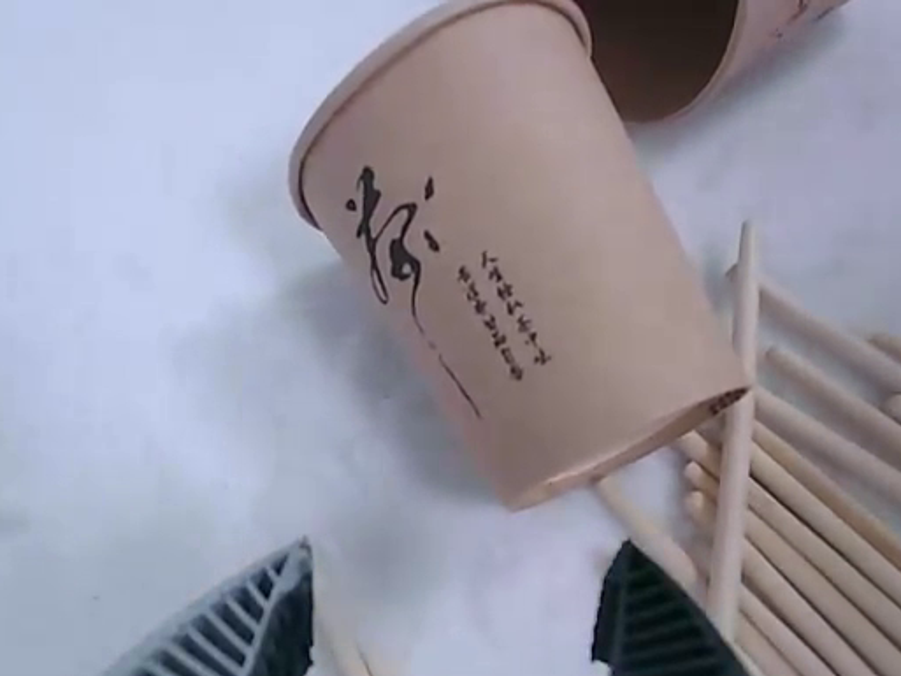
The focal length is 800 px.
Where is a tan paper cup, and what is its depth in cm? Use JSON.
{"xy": [466, 167], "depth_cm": 13.4}
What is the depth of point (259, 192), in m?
0.206
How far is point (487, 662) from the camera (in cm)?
15.9
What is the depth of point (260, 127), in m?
0.214
